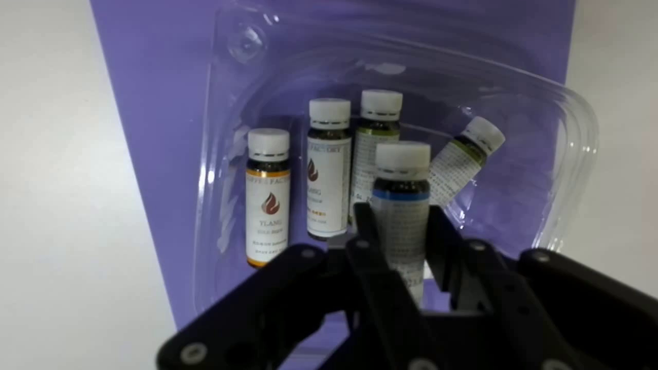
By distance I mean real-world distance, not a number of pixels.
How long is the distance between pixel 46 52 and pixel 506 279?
0.218 m

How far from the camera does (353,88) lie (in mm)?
213

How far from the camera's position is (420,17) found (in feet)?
0.679

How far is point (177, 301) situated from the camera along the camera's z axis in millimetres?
240

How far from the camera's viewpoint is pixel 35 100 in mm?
187

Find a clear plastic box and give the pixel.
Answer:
(205,170)

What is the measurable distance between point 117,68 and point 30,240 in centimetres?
11.0

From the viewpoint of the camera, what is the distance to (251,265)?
0.733 feet

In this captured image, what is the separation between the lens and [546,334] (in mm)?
79

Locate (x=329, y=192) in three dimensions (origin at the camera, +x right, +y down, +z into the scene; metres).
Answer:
(-0.001, 0.003, 0.212)

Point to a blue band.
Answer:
(402,195)

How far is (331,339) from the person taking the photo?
268mm

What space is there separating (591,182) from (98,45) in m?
0.318

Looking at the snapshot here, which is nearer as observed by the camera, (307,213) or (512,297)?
(512,297)

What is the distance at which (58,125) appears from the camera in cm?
19.2

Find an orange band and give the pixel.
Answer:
(268, 216)

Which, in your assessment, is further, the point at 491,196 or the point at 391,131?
the point at 491,196

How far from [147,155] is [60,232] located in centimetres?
6.7

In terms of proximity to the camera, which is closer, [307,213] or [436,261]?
[436,261]

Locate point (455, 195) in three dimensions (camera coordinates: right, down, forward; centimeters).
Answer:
(7.8, 0.5, 23.5)
